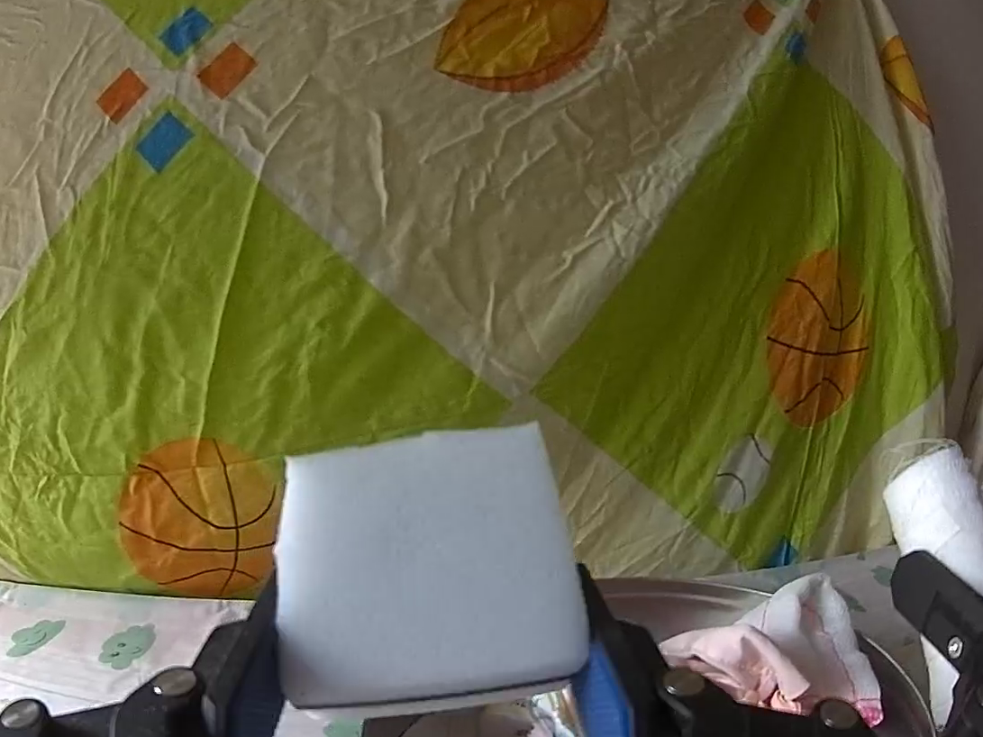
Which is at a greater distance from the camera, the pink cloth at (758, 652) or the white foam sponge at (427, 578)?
the pink cloth
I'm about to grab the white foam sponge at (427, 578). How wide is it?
around 5.7 centimeters
